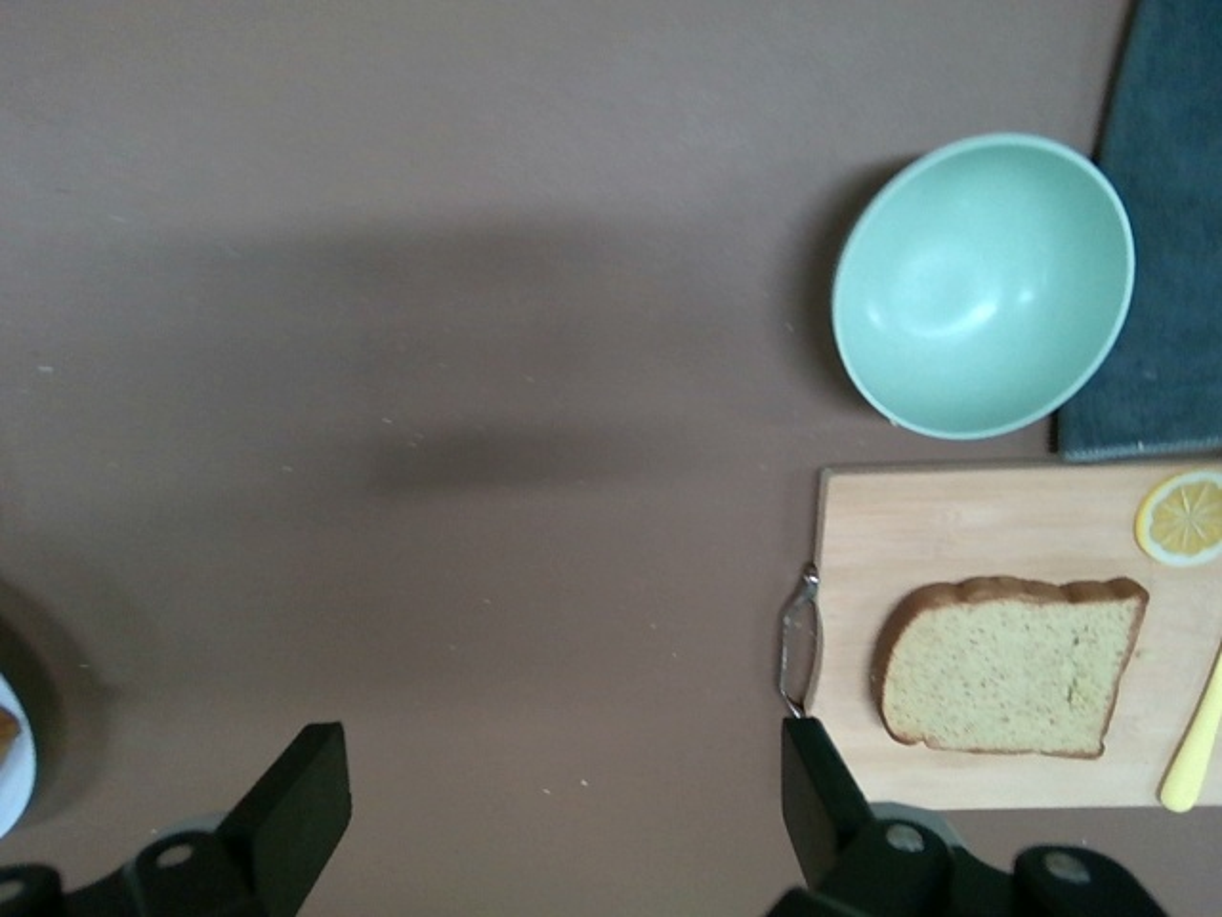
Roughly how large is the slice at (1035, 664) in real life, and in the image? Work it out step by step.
True size: about 14.3 cm
Edges: (876, 656), (1124, 669)
Size in the image = sqrt((1124 - 876)^2 + (669 - 656)^2) = 248 px
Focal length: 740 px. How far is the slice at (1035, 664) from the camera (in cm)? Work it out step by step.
Depth = focal length * true size / size in the image = 740 * 14.3 / 248 = 42.7 cm
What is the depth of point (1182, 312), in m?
0.38
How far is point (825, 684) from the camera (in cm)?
45.0
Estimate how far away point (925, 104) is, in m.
0.35
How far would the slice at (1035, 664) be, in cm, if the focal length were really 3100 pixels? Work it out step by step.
Depth = focal length * true size / size in the image = 3100 * 14.3 / 248 = 178.8 cm
